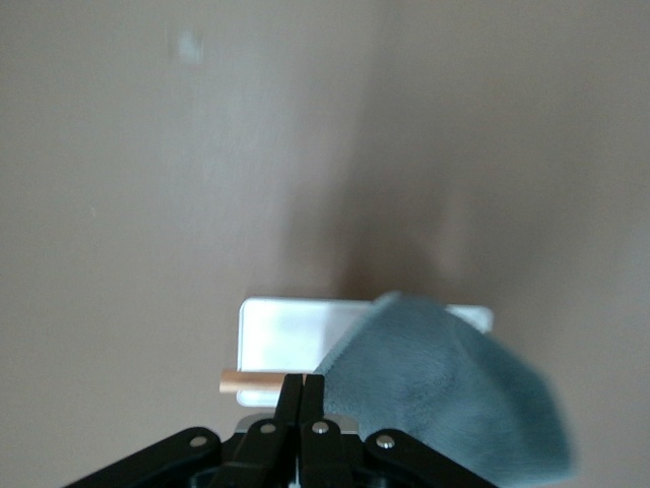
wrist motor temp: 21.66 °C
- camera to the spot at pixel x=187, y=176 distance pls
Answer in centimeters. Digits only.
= 34
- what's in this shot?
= A black two-finger gripper is at the bottom edge, by a wooden stick, a blue-grey cloth and a pale rectangular tray-like object on a plain beige surface.
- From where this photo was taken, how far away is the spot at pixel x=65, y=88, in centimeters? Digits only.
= 32
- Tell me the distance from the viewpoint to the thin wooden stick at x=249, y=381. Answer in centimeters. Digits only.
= 26
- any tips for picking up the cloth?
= Pinch a raised fold and lift slowly, since it's soft and may drag whatever it's touching.
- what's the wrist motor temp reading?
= 21.66 °C
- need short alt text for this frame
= Wrist view of a black gripper near a wooden stick, a bluish cloth and a pale flat tray.
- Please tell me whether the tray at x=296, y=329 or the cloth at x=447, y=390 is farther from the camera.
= tray
